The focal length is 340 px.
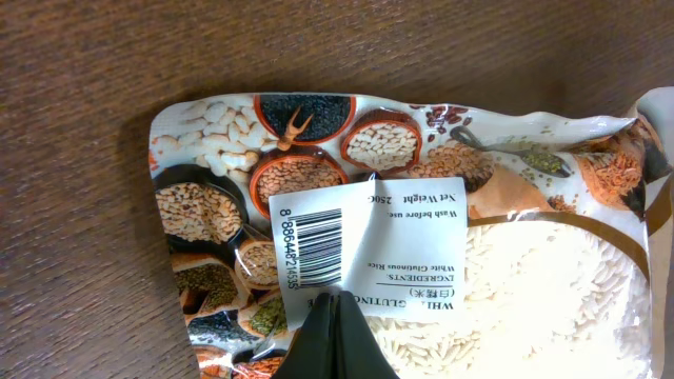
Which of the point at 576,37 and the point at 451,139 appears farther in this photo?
the point at 576,37

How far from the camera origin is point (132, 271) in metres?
0.084

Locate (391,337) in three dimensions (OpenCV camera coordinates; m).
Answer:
(0.015, 0.041, 0.094)

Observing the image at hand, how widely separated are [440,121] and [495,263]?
0.040m

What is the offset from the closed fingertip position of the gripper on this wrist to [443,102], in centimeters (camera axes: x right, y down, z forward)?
(3.3, -6.0, 0.8)

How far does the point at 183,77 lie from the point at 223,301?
5.5 cm

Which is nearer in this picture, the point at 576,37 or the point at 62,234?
the point at 62,234

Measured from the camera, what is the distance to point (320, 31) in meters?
0.087

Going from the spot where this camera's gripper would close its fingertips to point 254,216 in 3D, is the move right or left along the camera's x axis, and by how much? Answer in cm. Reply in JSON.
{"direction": "left", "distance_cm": 1.9}

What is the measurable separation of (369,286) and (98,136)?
0.075 metres

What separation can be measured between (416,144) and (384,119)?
0.011 metres

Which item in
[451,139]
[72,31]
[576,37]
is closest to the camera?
[72,31]

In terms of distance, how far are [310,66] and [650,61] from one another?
13.4cm

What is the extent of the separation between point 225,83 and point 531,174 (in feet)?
0.265

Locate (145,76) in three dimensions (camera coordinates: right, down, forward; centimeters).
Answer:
(-4.4, -2.6, 7.7)

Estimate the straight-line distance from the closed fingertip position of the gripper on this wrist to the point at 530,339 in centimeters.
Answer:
5.6

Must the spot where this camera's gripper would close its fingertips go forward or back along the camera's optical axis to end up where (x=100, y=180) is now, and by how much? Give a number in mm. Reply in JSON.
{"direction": "back", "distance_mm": 17}

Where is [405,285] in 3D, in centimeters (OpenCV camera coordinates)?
(1.8, 2.5, 9.0)

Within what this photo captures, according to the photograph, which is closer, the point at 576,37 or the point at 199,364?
the point at 199,364

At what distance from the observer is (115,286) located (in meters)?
0.084

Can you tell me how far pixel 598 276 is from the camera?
0.305 ft

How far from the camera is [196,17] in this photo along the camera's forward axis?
7.8cm

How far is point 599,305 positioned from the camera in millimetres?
95

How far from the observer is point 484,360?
0.097 meters

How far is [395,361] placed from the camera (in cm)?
9.5

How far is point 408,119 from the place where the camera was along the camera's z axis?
88 mm

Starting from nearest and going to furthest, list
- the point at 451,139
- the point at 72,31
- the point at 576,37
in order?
the point at 72,31 < the point at 451,139 < the point at 576,37
